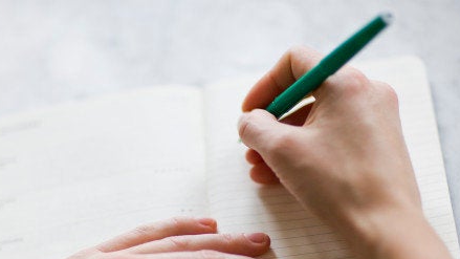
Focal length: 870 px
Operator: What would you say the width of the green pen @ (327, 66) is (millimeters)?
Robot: 9 mm.
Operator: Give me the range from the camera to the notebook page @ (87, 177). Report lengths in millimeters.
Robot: 534 mm.
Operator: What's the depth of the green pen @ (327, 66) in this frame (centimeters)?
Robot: 45.4 cm.
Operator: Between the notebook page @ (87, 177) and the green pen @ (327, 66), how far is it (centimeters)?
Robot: 16.8 cm.
